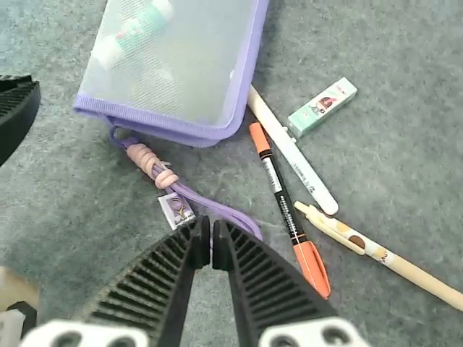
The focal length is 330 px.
- Compared with the beige pen at 396,263, is the white pen at 262,112 further right or left in the photo?
A. right
B. left
- B
- Considering only the image's vertical axis, to reach the white pen at 262,112, which way does the small tag at 179,213 need to move?
A. up
B. down
- A
- Direction check: does moving the small green eraser at 336,95 to the small tag at 179,213 mean going left or right in the image?
A. right
B. left
- B
- Going by the photo, to move the small tag at 179,213 to where the orange marker at 307,256 is, would you go right or left?
A. right
B. left
- A
- The small green eraser at 336,95 wider than 4 cm?
A. Yes
B. No
- B
- Please state whether the small green eraser at 336,95 is down or up from the beige pen at 396,263 in the image frame.
A. up
B. down
- A
- Toward the small green eraser at 336,95 in the image: is the orange marker at 307,256 moved up or down?
A. up
B. down
- A
